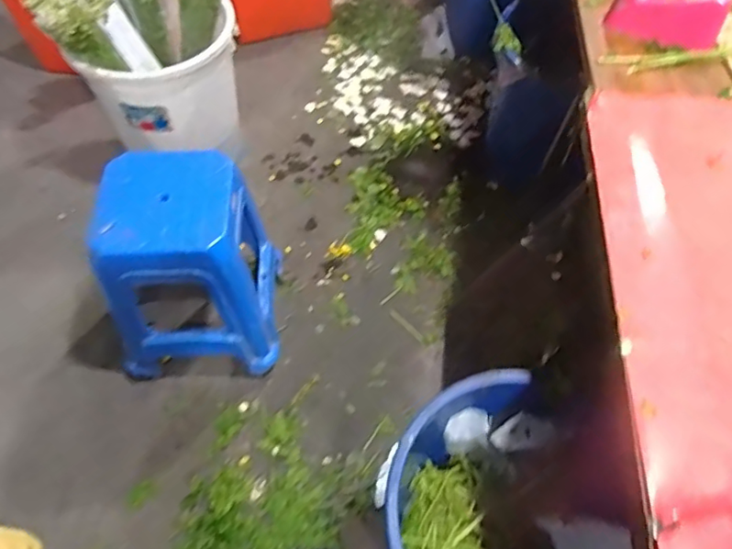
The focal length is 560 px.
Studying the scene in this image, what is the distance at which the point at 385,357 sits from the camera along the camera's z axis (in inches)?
59.38

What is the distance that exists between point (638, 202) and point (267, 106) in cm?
149.8

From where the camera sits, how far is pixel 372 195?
183.0 cm

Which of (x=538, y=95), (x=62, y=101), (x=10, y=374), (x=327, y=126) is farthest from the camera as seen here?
(x=62, y=101)

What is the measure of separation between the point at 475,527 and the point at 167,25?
1614 mm

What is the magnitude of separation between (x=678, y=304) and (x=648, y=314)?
5.0cm

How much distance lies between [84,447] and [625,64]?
144.5 centimetres

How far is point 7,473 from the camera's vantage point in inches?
52.35

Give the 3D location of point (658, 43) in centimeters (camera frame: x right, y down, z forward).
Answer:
(56.2, -44.4, 107.9)

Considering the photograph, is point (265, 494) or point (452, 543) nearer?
point (452, 543)

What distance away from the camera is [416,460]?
114.8 centimetres

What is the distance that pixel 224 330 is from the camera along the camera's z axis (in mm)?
1339

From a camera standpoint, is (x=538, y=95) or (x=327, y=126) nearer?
(x=538, y=95)

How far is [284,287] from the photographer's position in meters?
1.62

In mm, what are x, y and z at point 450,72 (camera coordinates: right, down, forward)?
(344, -816, 2274)

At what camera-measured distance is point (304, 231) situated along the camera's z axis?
1.75 metres

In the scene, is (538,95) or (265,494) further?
(538,95)

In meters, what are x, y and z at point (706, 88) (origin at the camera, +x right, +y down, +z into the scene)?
(0.612, -0.333, 1.007)

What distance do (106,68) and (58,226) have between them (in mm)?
650

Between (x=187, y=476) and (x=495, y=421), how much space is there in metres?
0.74

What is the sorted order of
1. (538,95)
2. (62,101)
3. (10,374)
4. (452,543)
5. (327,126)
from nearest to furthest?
1. (452,543)
2. (10,374)
3. (538,95)
4. (327,126)
5. (62,101)

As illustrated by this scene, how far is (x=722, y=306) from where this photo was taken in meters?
0.77

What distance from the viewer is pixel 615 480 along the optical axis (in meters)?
0.98
